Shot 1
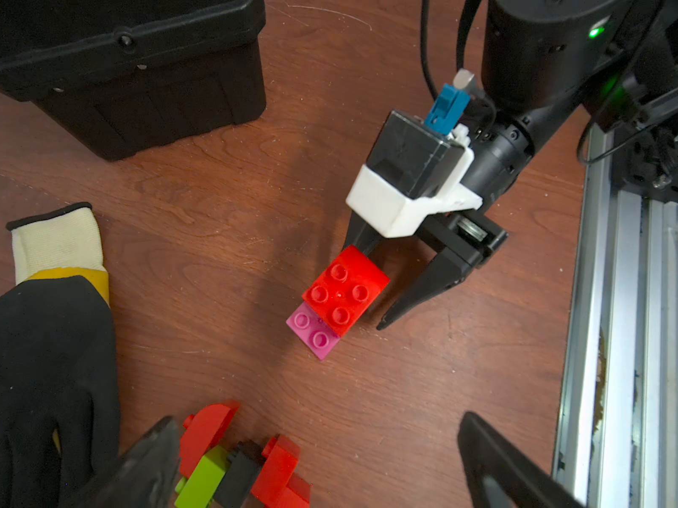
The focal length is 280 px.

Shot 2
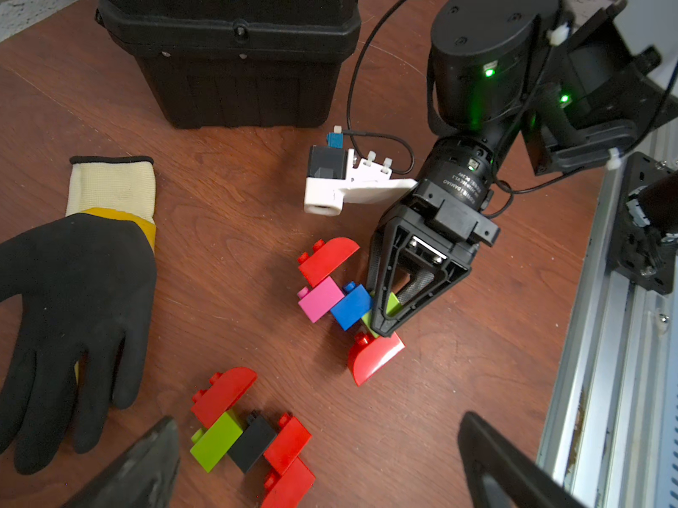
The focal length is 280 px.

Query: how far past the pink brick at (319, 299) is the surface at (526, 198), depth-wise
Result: Around 15.5 cm
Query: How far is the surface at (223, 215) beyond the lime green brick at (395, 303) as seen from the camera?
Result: Around 6.9 cm
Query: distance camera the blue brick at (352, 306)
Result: Around 21.9 cm
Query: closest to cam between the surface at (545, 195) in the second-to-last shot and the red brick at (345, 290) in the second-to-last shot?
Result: The red brick at (345, 290) in the second-to-last shot
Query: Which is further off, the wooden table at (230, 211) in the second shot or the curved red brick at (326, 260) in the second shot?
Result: The wooden table
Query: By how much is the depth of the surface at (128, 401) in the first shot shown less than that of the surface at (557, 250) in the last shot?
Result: 13.2 cm
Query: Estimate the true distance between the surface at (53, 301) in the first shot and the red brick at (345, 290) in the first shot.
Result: Around 25.4 cm
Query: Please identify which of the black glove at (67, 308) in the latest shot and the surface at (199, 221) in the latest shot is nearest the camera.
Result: The black glove at (67, 308) in the latest shot
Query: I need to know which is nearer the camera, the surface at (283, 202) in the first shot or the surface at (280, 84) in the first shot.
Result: The surface at (283, 202) in the first shot
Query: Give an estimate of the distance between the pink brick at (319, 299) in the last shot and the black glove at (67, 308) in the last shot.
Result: Around 20.7 cm
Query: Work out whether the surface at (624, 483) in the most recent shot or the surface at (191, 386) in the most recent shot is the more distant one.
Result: The surface at (624, 483) in the most recent shot
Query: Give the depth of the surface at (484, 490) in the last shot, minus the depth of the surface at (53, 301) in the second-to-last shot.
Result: -14.4 cm
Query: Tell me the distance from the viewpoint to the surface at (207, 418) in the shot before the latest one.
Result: Around 19.4 cm
